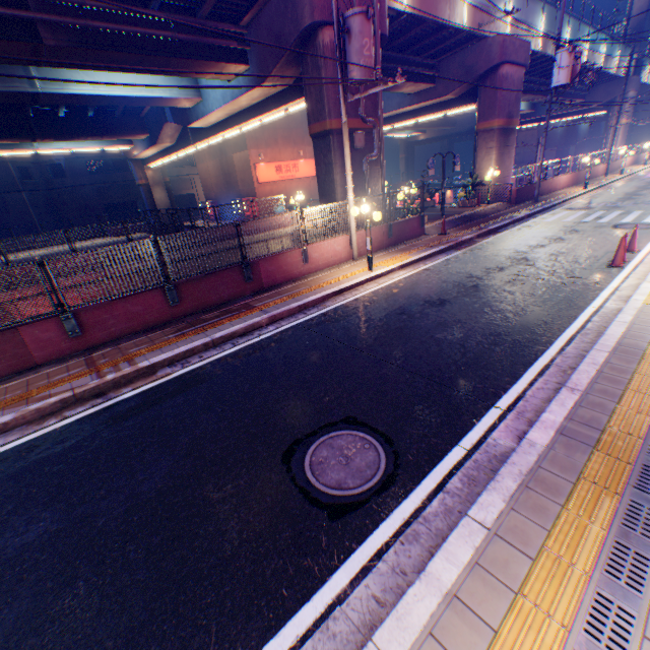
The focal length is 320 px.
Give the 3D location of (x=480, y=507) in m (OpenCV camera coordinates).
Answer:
(1.54, 1.80, 3.21)

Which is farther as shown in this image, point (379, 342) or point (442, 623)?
point (379, 342)

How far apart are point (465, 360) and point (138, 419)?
585 cm

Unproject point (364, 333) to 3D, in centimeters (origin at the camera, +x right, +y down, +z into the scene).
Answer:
(90, 20, 746)

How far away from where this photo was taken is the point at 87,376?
6.71 metres

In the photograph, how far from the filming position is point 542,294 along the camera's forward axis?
829cm

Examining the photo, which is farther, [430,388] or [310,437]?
[430,388]

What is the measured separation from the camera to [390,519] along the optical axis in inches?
135

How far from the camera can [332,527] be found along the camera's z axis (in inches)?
135

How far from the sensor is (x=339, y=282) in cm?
1050

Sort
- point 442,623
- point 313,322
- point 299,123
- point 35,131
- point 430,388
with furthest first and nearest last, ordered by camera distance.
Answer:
point 299,123 → point 35,131 → point 313,322 → point 430,388 → point 442,623

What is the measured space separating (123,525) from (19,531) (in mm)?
1282

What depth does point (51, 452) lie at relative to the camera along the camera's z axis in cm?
502

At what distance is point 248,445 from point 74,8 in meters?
14.6

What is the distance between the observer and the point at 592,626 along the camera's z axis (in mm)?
2328

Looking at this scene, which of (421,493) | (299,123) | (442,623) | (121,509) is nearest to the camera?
(442,623)

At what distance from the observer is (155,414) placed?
558 centimetres

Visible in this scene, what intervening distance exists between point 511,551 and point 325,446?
2.32m

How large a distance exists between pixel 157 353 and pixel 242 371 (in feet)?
7.24

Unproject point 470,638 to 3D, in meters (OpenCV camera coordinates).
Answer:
(1.05, 2.26, 2.35)

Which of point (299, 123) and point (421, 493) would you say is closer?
point (421, 493)

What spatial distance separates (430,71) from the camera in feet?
67.9

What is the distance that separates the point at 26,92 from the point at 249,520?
64.0 ft
